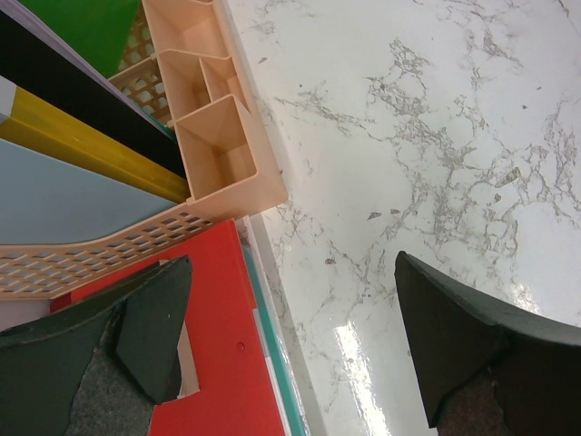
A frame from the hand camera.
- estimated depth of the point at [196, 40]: 16.4 inches
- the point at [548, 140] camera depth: 12.7 inches
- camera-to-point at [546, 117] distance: 12.8 inches
